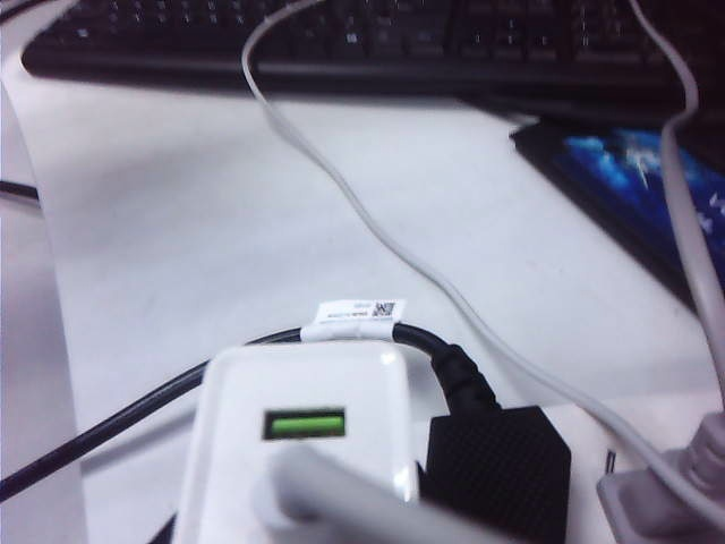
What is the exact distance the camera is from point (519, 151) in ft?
0.960

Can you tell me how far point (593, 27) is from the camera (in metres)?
0.330

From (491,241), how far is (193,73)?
22.9cm

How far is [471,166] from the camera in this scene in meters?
0.286

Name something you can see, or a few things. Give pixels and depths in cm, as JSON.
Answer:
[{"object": "charger", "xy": [300, 455], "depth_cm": 7.3}]

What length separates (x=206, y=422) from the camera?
0.079 meters

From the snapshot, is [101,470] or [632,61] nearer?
[101,470]

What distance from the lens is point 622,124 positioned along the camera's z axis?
11.37 inches

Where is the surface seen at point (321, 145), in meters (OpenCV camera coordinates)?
(-0.028, -0.074, 0.304)

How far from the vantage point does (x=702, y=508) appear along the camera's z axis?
107 millimetres

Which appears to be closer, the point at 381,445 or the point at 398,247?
the point at 381,445

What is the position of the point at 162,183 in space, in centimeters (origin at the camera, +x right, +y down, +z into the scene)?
(-11.3, -4.8, 28.3)

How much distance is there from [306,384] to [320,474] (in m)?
0.016

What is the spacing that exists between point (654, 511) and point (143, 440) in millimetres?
160

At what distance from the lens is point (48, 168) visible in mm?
297

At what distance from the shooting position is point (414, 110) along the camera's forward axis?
0.326 metres

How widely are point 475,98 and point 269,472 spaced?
0.297 m

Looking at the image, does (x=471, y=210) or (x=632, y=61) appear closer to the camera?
(x=471, y=210)
